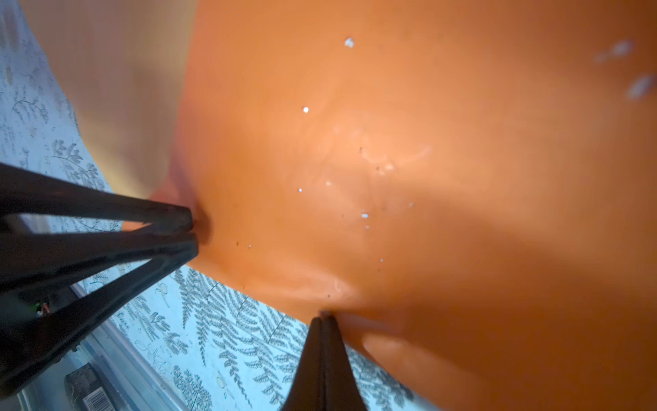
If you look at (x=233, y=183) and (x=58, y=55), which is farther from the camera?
(x=58, y=55)

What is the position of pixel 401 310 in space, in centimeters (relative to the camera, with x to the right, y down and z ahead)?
(2.8, 3.7, 8.4)

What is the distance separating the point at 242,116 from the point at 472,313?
0.10 metres

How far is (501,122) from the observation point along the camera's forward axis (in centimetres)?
5.5

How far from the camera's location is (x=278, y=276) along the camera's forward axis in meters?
0.11

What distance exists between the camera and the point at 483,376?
0.08 m

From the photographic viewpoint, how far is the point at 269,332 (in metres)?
0.12

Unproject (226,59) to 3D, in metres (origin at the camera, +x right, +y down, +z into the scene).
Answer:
(-0.037, -0.050, 0.088)

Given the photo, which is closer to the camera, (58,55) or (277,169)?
(277,169)

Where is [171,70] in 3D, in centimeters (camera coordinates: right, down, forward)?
(-7.2, -5.7, 10.8)

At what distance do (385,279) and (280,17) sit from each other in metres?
0.09

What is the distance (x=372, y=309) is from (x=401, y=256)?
0.03 meters

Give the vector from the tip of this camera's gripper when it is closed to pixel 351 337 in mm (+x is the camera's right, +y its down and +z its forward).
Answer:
(12, 3, 3)

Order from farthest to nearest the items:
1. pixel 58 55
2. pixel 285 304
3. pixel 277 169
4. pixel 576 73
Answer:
pixel 58 55
pixel 285 304
pixel 277 169
pixel 576 73

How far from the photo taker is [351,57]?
0.07m

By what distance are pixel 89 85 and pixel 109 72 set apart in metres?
0.04

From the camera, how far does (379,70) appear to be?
64 millimetres

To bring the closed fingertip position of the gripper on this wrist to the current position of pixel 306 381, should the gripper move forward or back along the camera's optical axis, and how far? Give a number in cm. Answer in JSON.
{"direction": "back", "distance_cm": 3.1}

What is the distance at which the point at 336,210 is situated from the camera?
8.1cm

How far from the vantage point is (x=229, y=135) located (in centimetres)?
9.4

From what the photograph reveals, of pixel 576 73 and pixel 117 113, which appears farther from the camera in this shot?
pixel 117 113

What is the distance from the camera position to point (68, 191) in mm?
74

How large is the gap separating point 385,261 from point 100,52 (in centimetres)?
20.9

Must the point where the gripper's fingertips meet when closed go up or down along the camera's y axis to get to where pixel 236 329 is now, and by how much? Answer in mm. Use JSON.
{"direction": "down", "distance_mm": 20}

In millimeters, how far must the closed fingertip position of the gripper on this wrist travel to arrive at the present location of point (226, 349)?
85

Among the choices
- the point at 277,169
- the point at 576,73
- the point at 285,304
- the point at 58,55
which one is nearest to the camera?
the point at 576,73

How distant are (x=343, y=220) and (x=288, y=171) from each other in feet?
0.08
